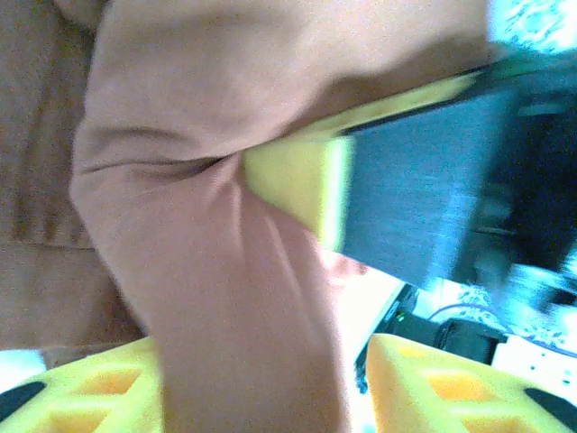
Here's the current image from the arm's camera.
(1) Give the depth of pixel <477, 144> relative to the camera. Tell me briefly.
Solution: I'd say 79mm.
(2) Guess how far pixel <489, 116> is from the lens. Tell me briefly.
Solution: It's 76mm away.
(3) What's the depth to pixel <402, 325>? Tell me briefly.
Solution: Somewhere near 477mm.
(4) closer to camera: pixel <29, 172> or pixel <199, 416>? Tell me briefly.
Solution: Pixel <199, 416>, it seems.
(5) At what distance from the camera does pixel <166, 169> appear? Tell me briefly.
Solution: Maybe 92mm.
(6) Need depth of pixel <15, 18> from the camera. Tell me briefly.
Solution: I'd say 103mm.
